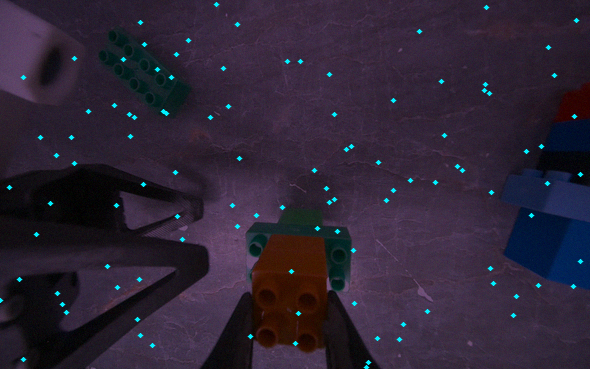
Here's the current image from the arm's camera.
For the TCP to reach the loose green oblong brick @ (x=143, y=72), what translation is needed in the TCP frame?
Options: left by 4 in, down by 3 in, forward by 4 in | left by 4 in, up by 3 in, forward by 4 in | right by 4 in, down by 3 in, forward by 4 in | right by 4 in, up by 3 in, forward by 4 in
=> left by 4 in, up by 3 in, forward by 4 in
